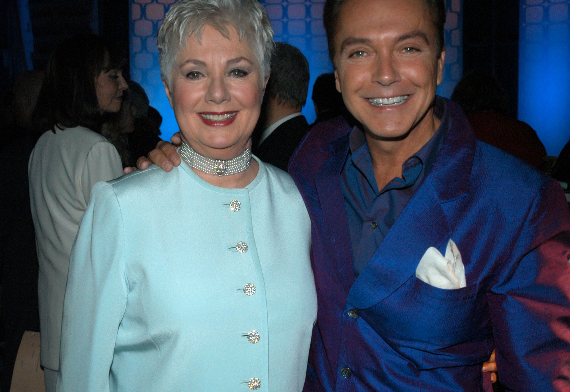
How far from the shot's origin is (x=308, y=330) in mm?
1424

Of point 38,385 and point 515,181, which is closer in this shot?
point 515,181

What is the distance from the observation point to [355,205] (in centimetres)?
150

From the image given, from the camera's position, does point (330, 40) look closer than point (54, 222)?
Yes

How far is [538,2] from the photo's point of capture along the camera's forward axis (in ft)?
23.5

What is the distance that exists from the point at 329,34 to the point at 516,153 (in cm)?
214

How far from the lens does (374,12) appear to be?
56.4 inches

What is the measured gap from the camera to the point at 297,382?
56.0 inches

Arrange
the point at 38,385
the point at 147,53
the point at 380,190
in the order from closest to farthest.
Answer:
1. the point at 380,190
2. the point at 38,385
3. the point at 147,53

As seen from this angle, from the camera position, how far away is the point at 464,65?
289 inches

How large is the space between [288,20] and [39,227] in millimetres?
5819

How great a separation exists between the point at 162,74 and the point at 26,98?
2.25 metres

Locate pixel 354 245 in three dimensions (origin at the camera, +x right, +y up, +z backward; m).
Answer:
(0.17, -0.12, -1.43)

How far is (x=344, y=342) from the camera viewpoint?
4.44ft

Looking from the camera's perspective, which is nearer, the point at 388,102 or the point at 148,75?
the point at 388,102

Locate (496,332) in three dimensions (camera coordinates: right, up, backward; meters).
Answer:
(0.48, -0.31, -1.31)

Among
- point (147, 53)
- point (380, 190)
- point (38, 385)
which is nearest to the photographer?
point (380, 190)

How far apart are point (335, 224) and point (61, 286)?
1356 millimetres

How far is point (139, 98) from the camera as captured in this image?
4.69 m

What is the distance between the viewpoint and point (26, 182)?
9.20ft

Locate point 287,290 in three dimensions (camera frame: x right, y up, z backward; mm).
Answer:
(5, -226, -1382)

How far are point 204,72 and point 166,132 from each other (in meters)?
6.37

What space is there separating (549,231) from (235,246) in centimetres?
69
